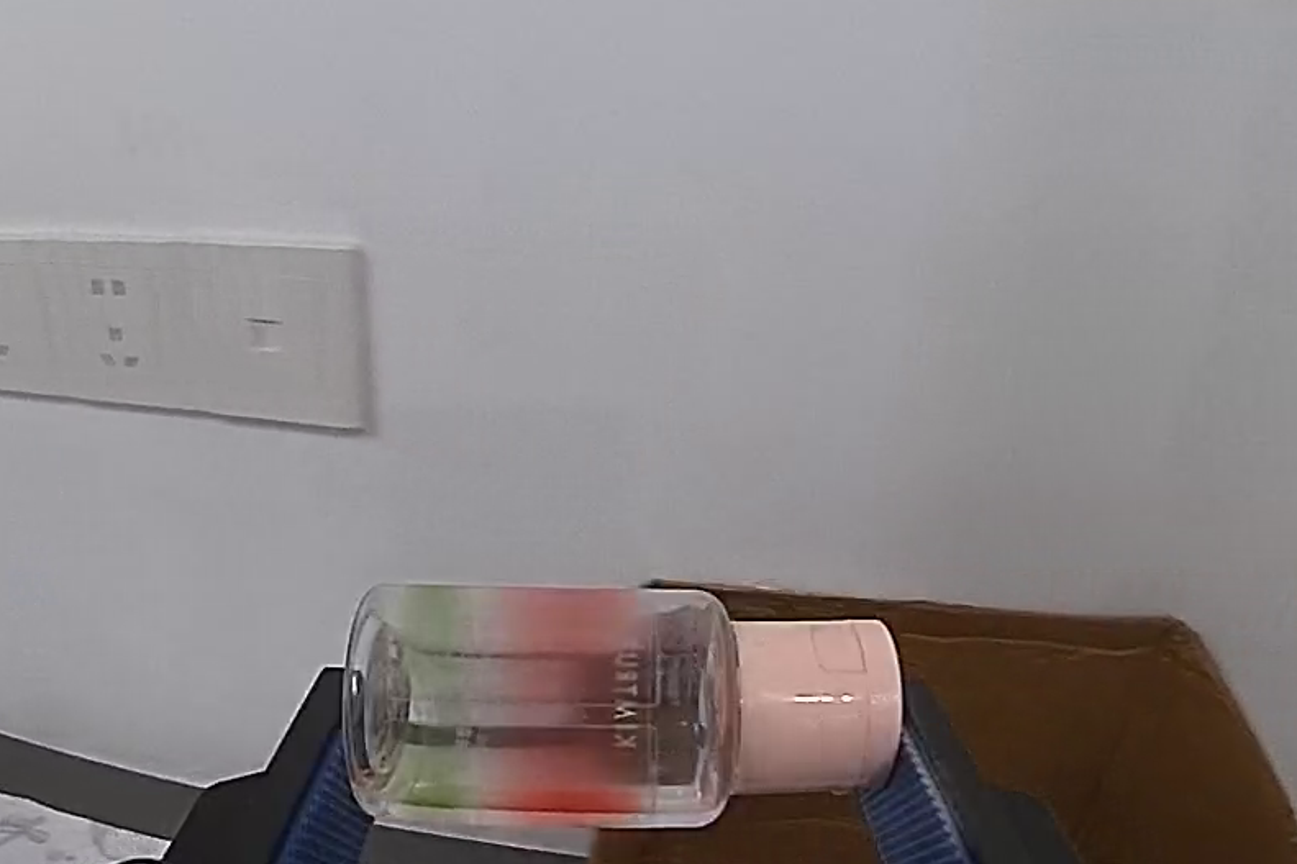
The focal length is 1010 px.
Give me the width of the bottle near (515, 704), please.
About 26 millimetres across.
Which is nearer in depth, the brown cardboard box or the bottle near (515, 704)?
The bottle, it seems.
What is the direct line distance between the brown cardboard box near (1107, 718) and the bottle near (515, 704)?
About 462 millimetres.
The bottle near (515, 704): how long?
That's around 60 millimetres.
